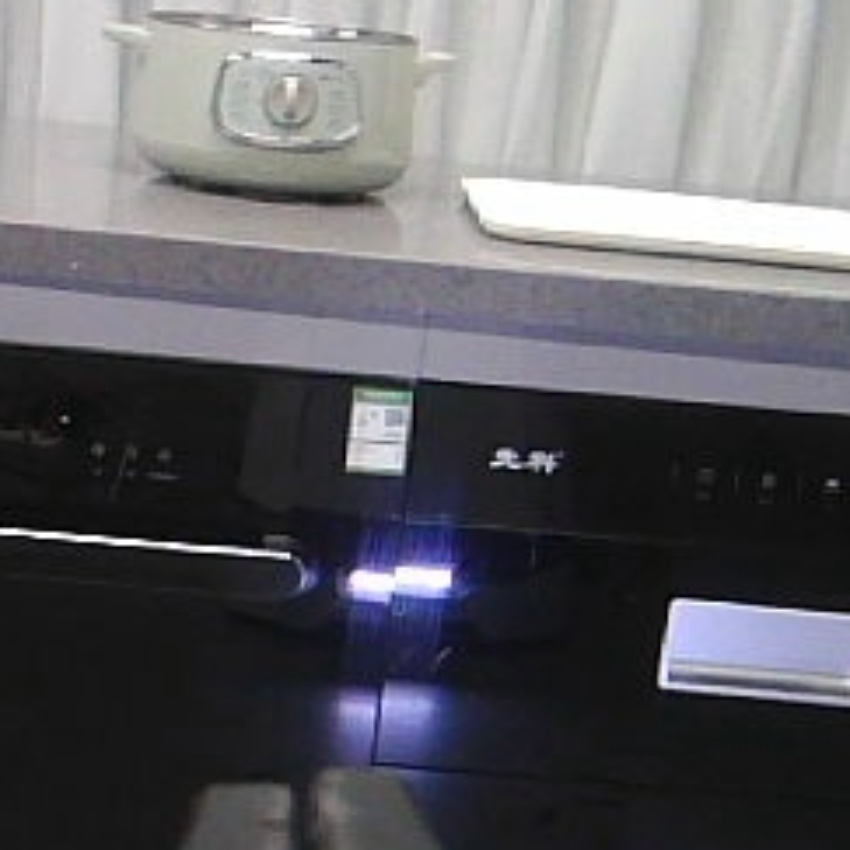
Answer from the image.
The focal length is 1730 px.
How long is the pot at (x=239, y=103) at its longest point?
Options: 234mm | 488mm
234mm
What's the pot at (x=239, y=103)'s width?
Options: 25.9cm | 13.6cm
13.6cm
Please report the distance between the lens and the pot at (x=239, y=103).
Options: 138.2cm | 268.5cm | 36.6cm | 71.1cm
138.2cm
